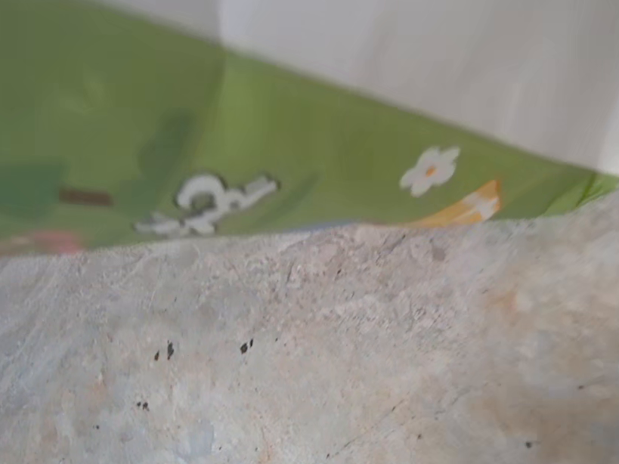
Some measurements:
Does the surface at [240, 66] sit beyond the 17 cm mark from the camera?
No
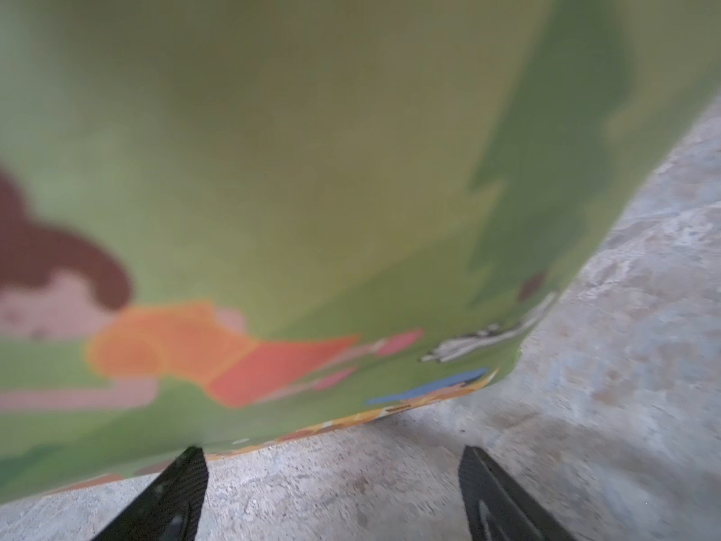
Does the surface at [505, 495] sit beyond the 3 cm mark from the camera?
Yes
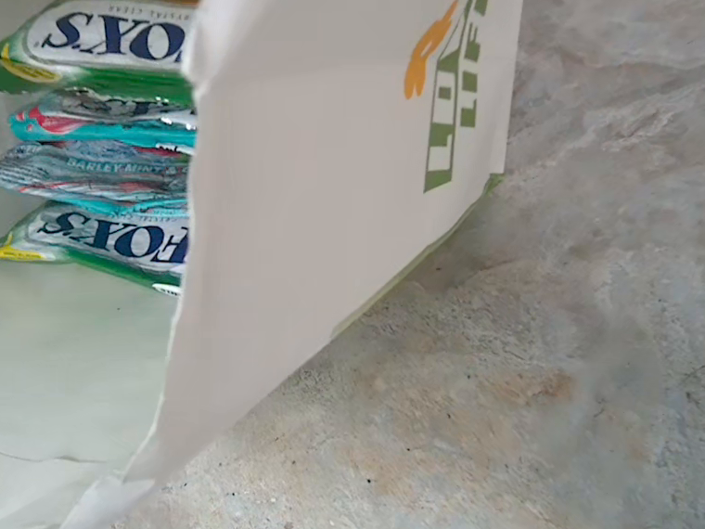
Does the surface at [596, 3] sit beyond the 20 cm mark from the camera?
Yes
